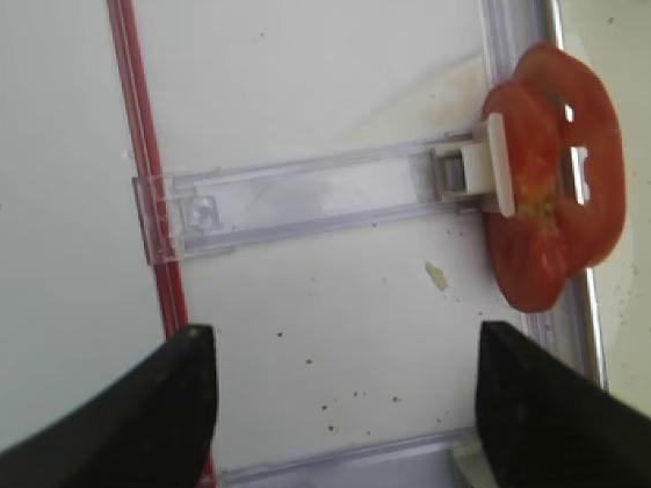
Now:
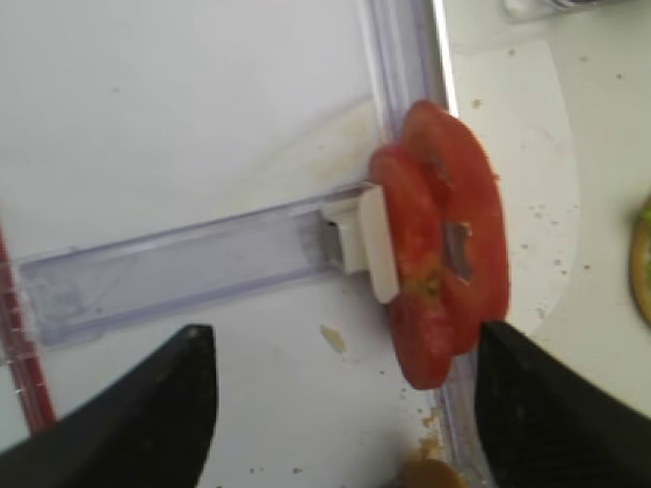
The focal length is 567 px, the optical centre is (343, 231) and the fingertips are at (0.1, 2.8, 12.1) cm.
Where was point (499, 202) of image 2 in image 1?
[617, 127]
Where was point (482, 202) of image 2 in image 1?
[602, 124]
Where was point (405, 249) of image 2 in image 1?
[524, 171]
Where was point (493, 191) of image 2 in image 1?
[612, 113]
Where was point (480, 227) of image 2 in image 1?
[599, 149]
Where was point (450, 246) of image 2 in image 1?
[566, 171]
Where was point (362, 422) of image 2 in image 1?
[459, 359]
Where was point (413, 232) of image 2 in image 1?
[535, 153]
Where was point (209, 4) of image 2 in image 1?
out of view
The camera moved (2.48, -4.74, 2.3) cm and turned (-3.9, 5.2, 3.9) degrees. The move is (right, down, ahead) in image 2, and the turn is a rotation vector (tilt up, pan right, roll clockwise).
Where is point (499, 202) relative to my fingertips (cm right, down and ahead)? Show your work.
Same point in image 1: (617, 127)
Lens distortion: small
Without the rotation = (617, 127) rotated by (3.9, -5.2, -3.9) degrees = (551, 75)
Parallax in y = 75 - 202 = -127 px
Pixels from centre = 75 - 231 = -156 px
Depth = (focal length · move down - pixels from centre · move ahead) / parallax = (567 · (-4.74) - (-156) · 2.3) / (-127) = (-2687.58 - (-358.8)) / (-127) = -2328.78 / (-127) = 18.3 cm
Right of the camera = (x - centre x) · depth / focal length = (499 - 343) · 18.3 / 567 = 5.0 cm
Down from the camera = (y - centre y) · depth / focal length = (202 - 231) · 18.3 / 567 = -0.9 cm
Offset = (right, down, depth) - fingertips = (5.0, -0.9, 18.3) - (0.1, 2.8, 12.1) = (4.9, -3.7, 6.2) cm
Would the fingertips close on that exact spot? no
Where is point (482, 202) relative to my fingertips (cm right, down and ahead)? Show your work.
Same point in image 1: (602, 124)
Lens distortion: small
Without the rotation = (602, 124) rotated by (3.9, -5.2, -3.9) degrees = (537, 73)
Parallax in y = 73 - 202 = -129 px
Pixels from centre = 73 - 231 = -158 px
Depth = (focal length · move down - pixels from centre · move ahead) / parallax = (567 · (-4.74) - (-158) · 2.3) / (-129) = (-2687.58 - (-363.4)) / (-129) = -2324.18 / (-129) = 18.0 cm
Right of the camera = (x - centre x) · depth / focal length = (482 - 343) · 18.0 / 567 = 4.4 cm
Down from the camera = (y - centre y) · depth / focal length = (202 - 231) · 18.0 / 567 = -0.9 cm
Offset = (right, down, depth) - fingertips = (4.4, -0.9, 18.0) - (0.1, 2.8, 12.1) = (4.3, -3.7, 5.9) cm
Would the fingertips close on that exact spot? no
